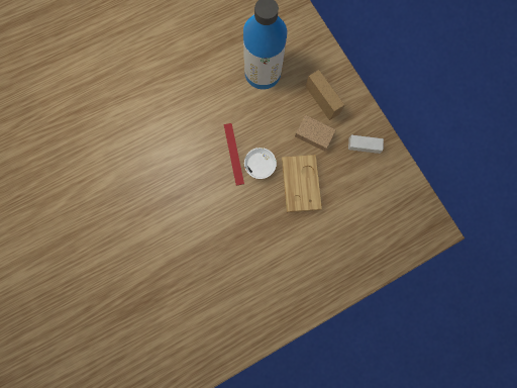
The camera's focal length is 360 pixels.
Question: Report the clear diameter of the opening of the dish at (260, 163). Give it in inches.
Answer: 1.8 inches

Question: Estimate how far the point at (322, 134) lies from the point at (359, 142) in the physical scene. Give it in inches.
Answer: 2.4 inches

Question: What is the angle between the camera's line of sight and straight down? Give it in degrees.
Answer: 11 degrees

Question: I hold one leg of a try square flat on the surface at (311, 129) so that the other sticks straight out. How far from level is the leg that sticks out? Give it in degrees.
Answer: 90 degrees

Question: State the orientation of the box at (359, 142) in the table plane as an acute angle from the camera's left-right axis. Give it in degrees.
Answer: 7 degrees

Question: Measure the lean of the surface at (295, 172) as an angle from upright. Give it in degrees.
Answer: 90 degrees

